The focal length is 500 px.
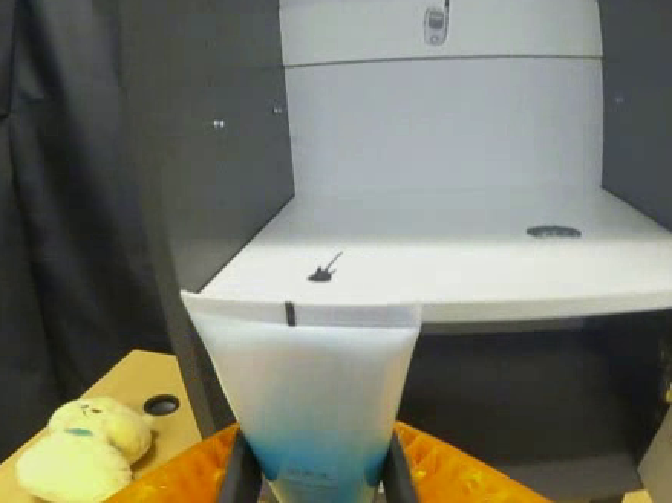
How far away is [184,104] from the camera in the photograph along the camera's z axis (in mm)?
288

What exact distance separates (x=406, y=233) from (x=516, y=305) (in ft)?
0.484

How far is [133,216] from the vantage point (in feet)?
2.877

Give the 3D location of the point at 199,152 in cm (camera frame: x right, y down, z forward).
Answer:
(-8.9, -7.4, 31.2)

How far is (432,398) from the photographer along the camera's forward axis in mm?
459

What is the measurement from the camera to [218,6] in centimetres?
32.6

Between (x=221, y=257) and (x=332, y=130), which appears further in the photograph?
(x=332, y=130)

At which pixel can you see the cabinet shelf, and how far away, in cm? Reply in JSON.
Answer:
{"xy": [467, 266], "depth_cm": 31.9}

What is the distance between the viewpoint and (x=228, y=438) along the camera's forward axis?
0.134 meters

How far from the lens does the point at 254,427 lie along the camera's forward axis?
11.7cm

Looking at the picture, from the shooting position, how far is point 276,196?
0.477 m

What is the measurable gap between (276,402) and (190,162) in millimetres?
229

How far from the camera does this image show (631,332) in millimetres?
397

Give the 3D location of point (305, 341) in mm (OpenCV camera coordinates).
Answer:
(-6, 21, 99)

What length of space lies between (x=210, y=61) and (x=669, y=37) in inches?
13.86

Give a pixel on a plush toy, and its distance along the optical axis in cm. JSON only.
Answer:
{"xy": [83, 451], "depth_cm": 44.5}

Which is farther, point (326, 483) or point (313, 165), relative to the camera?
point (313, 165)

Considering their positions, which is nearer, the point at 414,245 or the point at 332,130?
the point at 414,245

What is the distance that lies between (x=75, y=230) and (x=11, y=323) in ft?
0.863

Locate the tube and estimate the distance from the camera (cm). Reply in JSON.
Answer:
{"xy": [311, 404], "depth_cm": 10.7}
